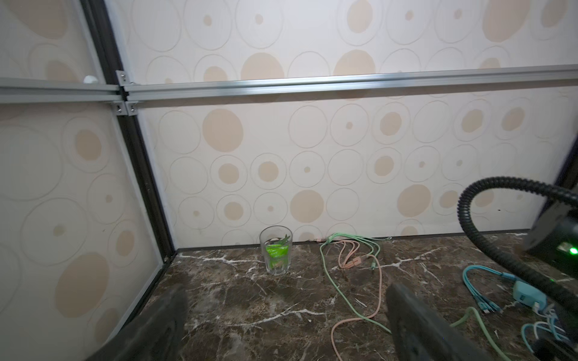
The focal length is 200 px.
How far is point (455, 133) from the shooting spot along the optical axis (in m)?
0.562

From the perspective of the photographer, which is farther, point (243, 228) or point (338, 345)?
point (243, 228)

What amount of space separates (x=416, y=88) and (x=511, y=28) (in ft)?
0.761

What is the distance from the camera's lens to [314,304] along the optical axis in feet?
1.433

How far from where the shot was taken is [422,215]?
0.650 metres

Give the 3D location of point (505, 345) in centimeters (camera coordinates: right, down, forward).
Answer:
(38.6, 27.3, 35.5)

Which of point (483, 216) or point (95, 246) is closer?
point (95, 246)

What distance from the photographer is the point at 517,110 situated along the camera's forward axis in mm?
542

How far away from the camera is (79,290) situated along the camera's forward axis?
37.4cm

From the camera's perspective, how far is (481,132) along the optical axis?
0.563 m

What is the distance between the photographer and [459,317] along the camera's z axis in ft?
1.313

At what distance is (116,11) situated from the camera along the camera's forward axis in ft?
1.405

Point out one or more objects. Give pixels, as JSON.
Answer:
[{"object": "glass", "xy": [276, 250]}, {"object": "teal plug", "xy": [529, 295]}]

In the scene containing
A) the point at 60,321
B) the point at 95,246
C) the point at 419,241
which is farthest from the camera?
the point at 419,241

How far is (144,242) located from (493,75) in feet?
3.187

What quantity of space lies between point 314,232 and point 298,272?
16.1 centimetres

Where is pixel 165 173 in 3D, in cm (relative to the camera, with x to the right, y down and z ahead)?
(-33.6, -1.7, 56.0)

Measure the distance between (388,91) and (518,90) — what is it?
1.136 ft
